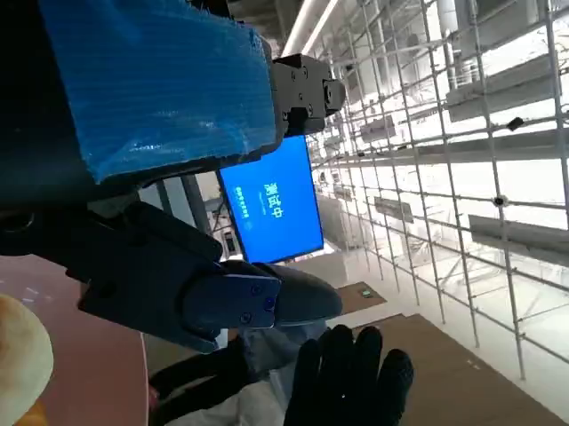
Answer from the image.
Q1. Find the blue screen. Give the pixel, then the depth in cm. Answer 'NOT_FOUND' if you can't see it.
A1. [272, 211], 139 centimeters

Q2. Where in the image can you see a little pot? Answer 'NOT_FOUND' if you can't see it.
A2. NOT_FOUND

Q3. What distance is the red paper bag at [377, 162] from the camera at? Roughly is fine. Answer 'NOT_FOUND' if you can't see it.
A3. NOT_FOUND

